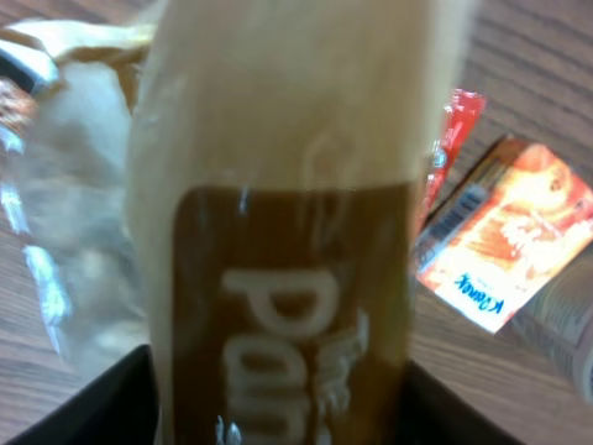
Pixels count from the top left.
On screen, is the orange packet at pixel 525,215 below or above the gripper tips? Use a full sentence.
In the image, the orange packet at pixel 525,215 is above the gripper tips.

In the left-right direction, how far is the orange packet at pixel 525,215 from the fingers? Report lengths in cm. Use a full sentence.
I need to move sideways to line up with the orange packet at pixel 525,215, and the move is 10.5 centimeters right.

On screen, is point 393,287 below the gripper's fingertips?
No.

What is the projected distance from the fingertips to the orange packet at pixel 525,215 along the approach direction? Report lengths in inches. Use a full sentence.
Projected onto the approach axis, the distance from the fingertips to the orange packet at pixel 525,215 comes to 3.2 inches.

